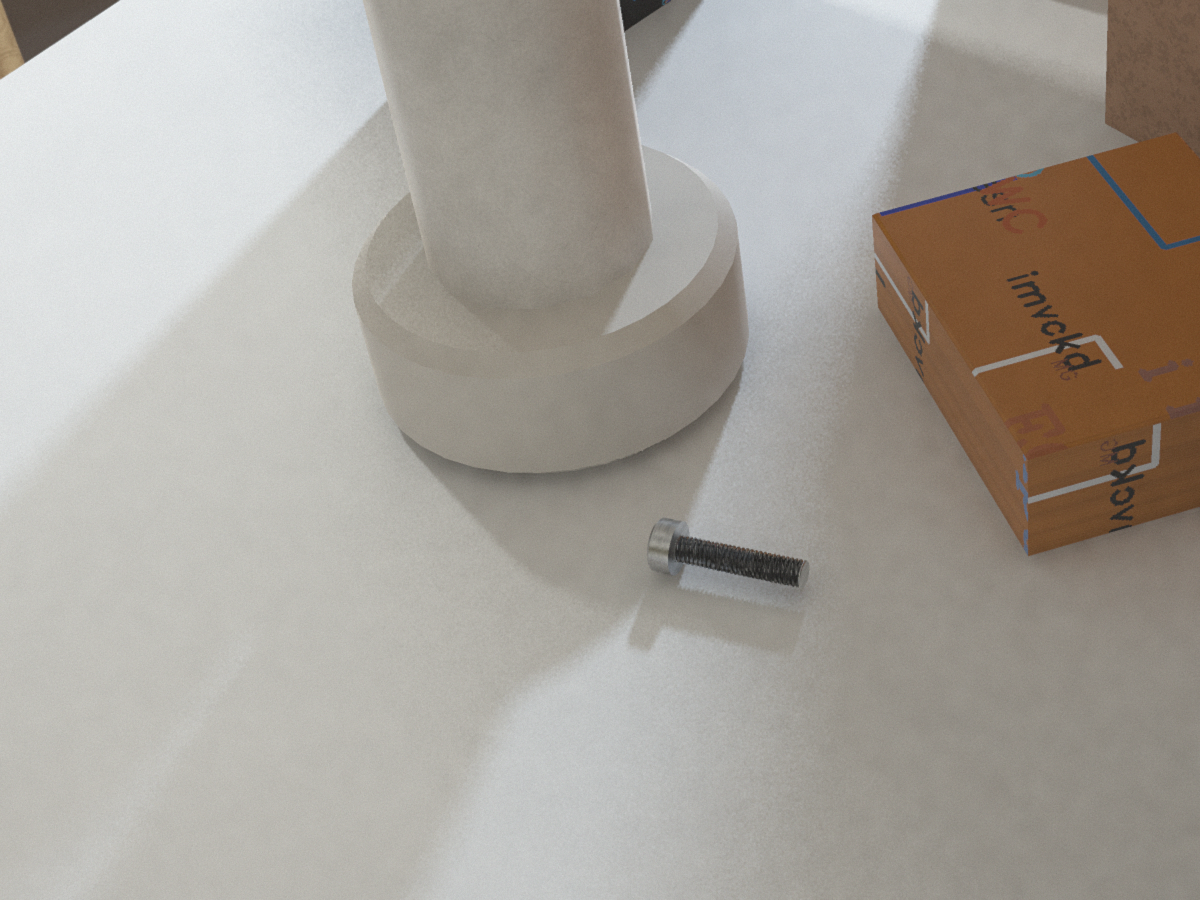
Pixel x=994, y=97 has a depth from the camera of 540 mm.
From the viewpoint of this photo, the bolt near x=713, y=555 is 419 mm away.
The box near x=1061, y=334 sits 422 mm from the camera.
The depth of pixel x=631, y=424 is 445 mm.
